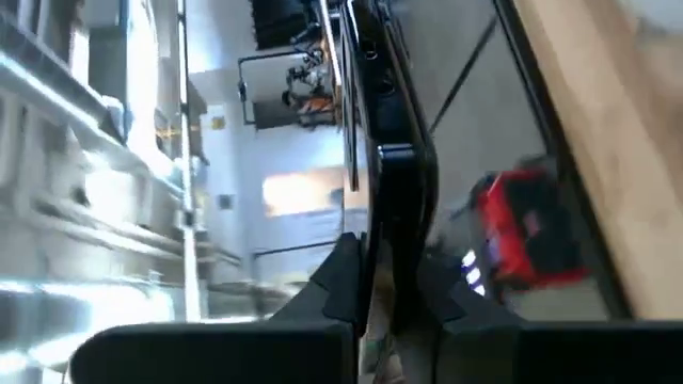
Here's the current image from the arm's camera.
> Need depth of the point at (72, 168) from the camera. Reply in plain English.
The camera sees the point at (72, 168) at a depth of 2.69 m.
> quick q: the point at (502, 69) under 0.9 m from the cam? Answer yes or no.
No.
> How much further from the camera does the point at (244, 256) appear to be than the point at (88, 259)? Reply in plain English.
Along the optical axis, the point at (244, 256) is offset behind the point at (88, 259) by 1.09 m.
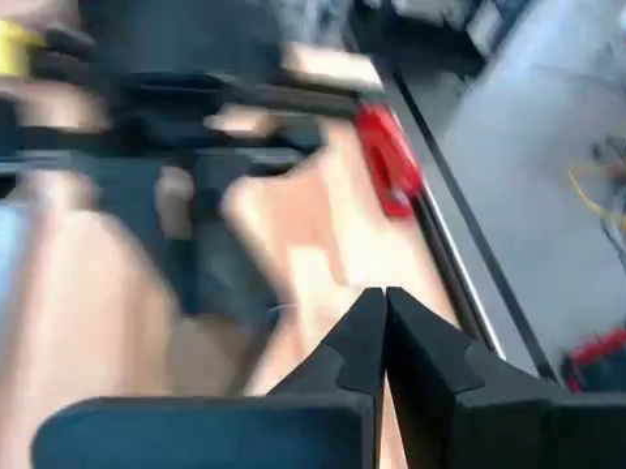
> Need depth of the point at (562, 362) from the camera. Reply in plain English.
The camera sees the point at (562, 362) at a depth of 1.82 m.
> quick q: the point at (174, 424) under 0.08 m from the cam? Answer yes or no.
Yes.
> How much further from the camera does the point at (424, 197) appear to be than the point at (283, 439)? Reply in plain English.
Along the optical axis, the point at (424, 197) is offset behind the point at (283, 439) by 0.61 m.
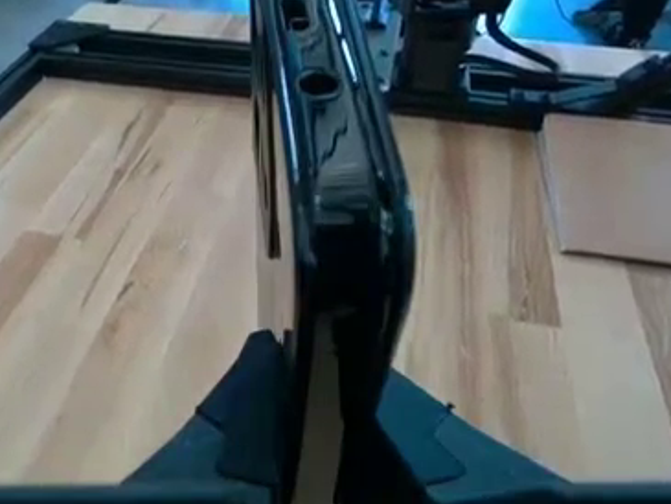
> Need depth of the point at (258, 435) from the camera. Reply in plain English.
The camera sees the point at (258, 435) at a depth of 0.07 m.
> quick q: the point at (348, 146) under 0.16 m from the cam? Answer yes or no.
Yes.
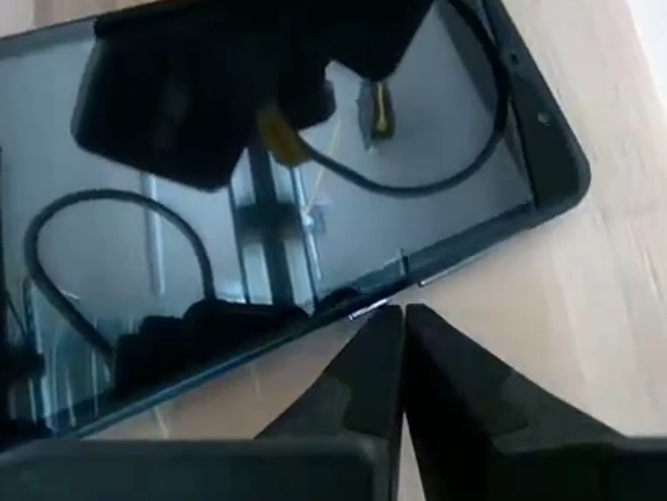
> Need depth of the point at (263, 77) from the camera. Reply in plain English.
The camera sees the point at (263, 77) at a depth of 0.12 m.
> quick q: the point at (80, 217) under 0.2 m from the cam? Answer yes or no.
Yes.
